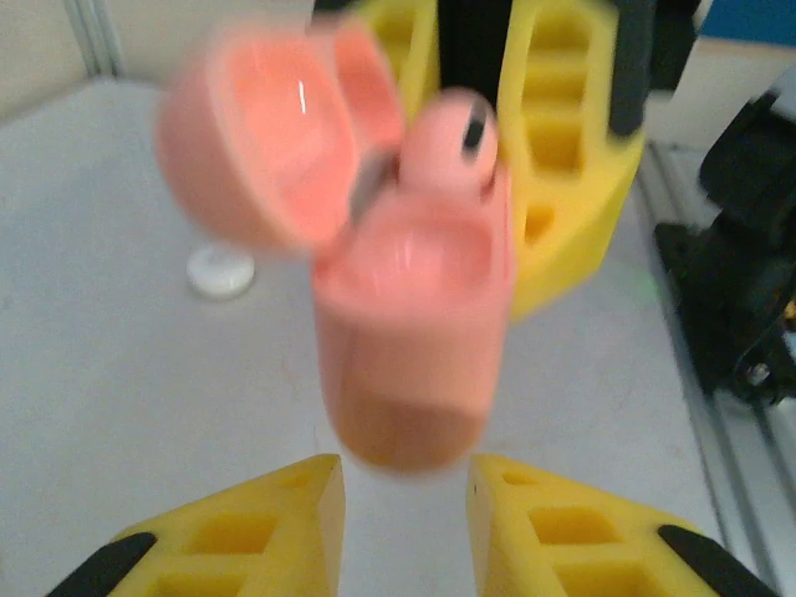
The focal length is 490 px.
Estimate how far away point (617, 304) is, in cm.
39.0
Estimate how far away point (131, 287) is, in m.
0.368
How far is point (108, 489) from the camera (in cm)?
25.5
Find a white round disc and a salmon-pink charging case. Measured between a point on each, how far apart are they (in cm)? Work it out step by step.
White round disc: pixel (219, 268), depth ≈ 36.2 cm
Salmon-pink charging case: pixel (275, 123), depth ≈ 5.2 cm
Gap across the image ≈ 12.0 cm
Depth gap = 36.2 − 5.2 = 31.0 cm
Distance = √(gap across the image² + depth gap²) = √(12.0² + 31.0²) = 33.2 cm
